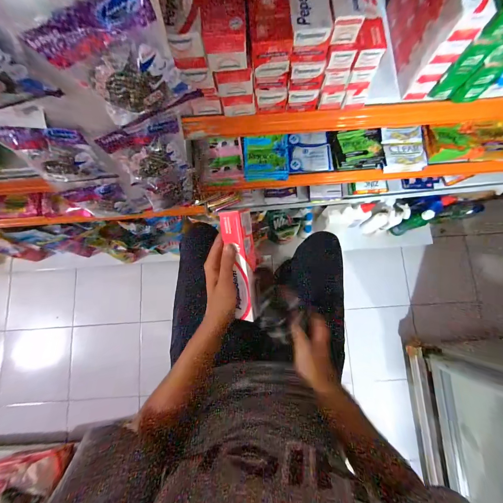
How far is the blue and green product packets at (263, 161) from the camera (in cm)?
51.8
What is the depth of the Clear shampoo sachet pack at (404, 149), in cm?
51.9
